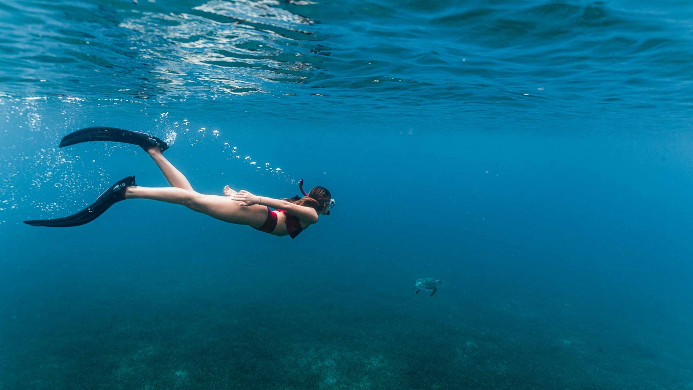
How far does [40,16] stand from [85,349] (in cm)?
1163

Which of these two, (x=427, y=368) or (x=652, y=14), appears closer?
(x=652, y=14)

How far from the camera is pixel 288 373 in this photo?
11.4m

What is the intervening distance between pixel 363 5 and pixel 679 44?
890 centimetres

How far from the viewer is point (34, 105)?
24859 mm

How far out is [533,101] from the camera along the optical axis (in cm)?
1944

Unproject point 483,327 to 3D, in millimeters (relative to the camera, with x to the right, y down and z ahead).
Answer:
(6794, 6561, 15758)

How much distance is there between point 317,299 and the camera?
17.9 metres

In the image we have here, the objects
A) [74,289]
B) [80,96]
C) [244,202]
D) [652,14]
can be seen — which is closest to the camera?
[244,202]

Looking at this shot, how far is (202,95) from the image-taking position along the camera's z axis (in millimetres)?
21109

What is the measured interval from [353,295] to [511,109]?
17.9m

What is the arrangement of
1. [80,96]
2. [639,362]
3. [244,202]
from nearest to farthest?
[244,202]
[639,362]
[80,96]

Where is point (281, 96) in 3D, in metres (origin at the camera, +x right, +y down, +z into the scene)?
(-4.34, -6.57, 21.16)

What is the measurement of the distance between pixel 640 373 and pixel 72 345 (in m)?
23.2

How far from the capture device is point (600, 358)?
13.8m

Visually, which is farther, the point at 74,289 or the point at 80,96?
the point at 80,96

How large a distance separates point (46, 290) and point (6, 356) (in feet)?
22.9

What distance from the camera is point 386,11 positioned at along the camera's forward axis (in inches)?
301

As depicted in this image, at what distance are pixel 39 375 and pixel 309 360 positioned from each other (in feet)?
30.7

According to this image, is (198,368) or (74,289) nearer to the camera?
(198,368)

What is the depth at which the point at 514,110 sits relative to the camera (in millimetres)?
24359

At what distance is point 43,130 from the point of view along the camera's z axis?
178 feet

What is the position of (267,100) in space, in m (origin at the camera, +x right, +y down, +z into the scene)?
(-5.86, -6.96, 23.52)
